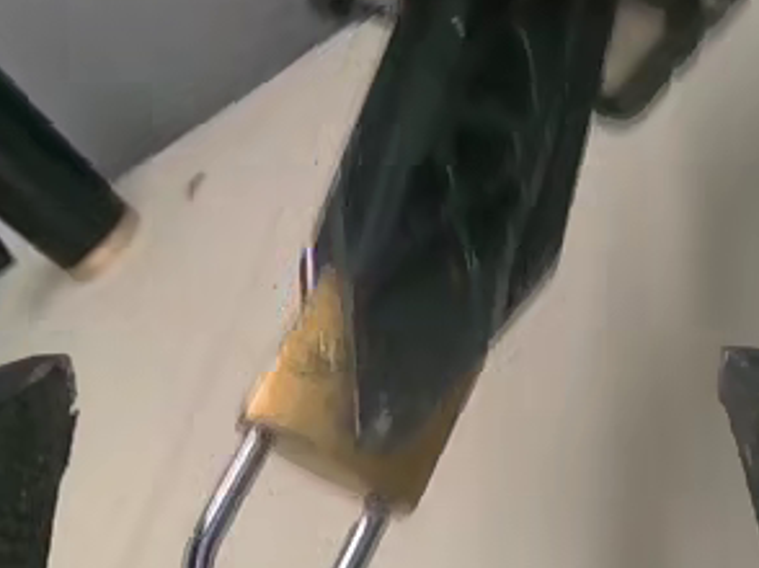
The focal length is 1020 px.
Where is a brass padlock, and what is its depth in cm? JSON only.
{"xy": [303, 411], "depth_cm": 11.0}
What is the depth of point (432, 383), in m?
0.11
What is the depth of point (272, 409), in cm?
11.0
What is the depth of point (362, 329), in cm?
11.0
